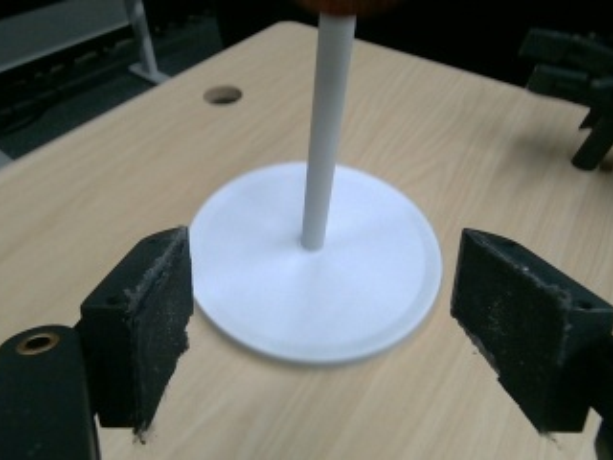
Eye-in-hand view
Where along the depth axis is the spot at pixel (158, 25), counting from the camera?
230.5 cm
Which is farther out, the spot at pixel (608, 368) or the spot at pixel (263, 355)?
The spot at pixel (263, 355)
Which one is more in the foreground, the spot at pixel (238, 441) or the spot at pixel (552, 127)?
The spot at pixel (238, 441)
How far from the camera would you say the spot at pixel (403, 207) is?
37.8 cm
How far away from the viewer does the spot at pixel (89, 188) sit?
39.5 cm
I want to know how far the spot at pixel (552, 127) is from the spot at pixel (263, 355).
43.1 cm
